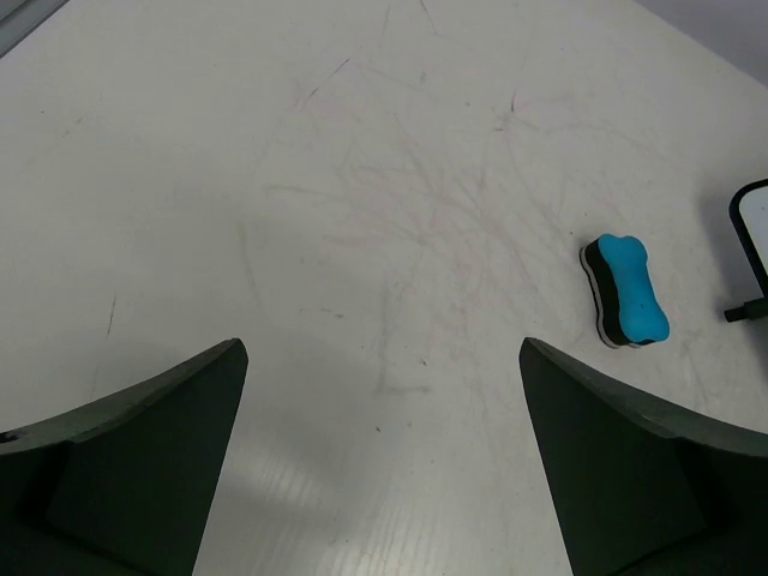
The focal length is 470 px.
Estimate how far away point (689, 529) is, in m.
0.069
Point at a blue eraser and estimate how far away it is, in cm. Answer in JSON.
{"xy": [630, 315], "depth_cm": 28.5}
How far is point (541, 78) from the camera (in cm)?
37.0
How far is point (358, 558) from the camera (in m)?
0.209
